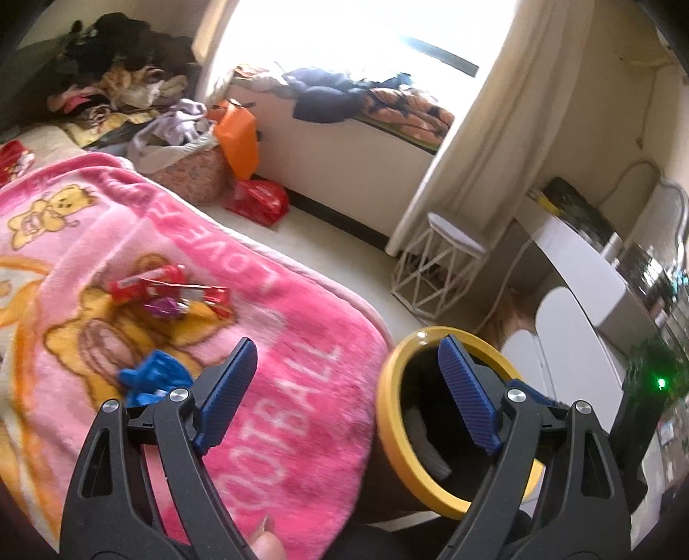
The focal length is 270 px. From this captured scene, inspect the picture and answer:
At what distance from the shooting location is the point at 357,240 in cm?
158.6

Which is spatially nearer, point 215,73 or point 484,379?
point 484,379

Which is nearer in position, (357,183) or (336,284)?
(336,284)

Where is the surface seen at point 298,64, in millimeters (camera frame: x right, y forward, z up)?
(-321, 1400, 1454)

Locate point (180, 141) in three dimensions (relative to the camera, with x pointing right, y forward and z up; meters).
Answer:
(-0.818, 1.014, 0.660)

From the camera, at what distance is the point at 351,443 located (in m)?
0.22

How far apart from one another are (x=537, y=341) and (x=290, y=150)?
1.55 meters

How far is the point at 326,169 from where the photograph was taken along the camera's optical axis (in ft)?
4.79

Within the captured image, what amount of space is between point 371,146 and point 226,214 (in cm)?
86.8

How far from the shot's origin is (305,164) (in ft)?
4.83

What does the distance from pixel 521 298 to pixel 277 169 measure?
62.65 inches

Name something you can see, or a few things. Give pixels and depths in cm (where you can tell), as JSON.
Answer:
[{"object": "crumpled blue wrapper", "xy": [153, 374], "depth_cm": 16.5}, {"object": "white wire stool", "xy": [439, 267]}, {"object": "laundry basket", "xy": [193, 172], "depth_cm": 112.2}, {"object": "red plastic bag", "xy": [258, 200], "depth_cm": 134.9}, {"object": "orange bag", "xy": [239, 138], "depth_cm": 119.9}, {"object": "white desk", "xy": [581, 280]}]

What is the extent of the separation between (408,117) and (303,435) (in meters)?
1.41

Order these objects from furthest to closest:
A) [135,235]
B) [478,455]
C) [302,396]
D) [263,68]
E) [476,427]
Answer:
1. [263,68]
2. [478,455]
3. [135,235]
4. [302,396]
5. [476,427]

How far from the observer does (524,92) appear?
2.711ft

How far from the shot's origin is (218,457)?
157 mm

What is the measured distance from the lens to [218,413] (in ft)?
0.23

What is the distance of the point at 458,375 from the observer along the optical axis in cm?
8.8
